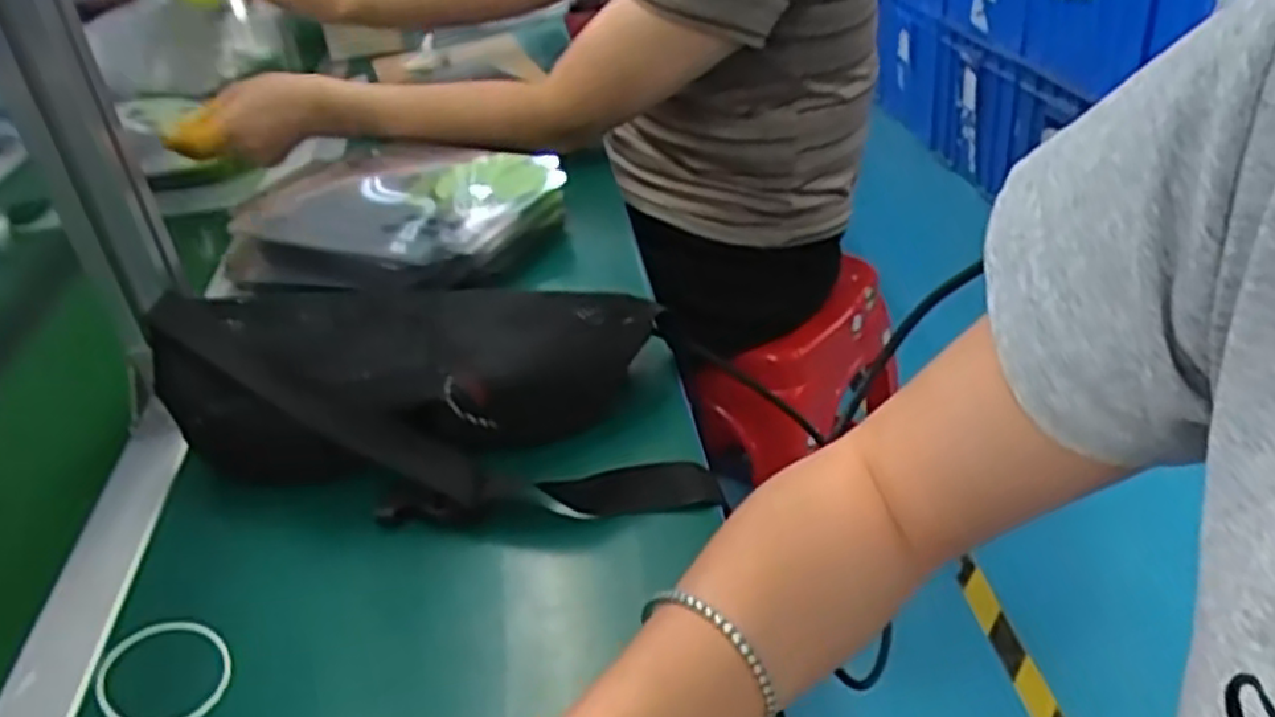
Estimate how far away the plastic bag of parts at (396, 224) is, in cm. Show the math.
Edge pixels: (232, 215), (562, 215)
Real size ≈ 26.2 cm
Size in the image = 562 - 232 = 330 px
Focal length ≈ 940 px
Distance = focal length × real size / size in the image = 940 × 26.2 / 330 = 74.6 cm
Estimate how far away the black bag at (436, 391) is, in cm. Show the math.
Edge pixels: (147, 327), (654, 327)
Real size ≈ 28.2 cm
Size in the image = 654 - 147 = 507 px
Distance = focal length × real size / size in the image = 940 × 28.2 / 507 = 52.3 cm
